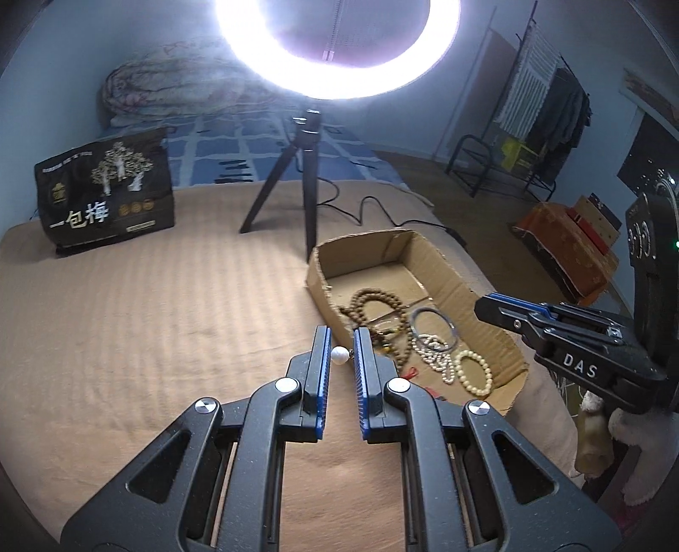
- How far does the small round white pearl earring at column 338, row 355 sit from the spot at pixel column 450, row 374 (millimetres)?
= 218
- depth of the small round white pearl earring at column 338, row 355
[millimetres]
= 121
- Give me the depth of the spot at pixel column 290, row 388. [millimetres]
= 76
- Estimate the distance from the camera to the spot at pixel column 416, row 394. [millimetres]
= 73
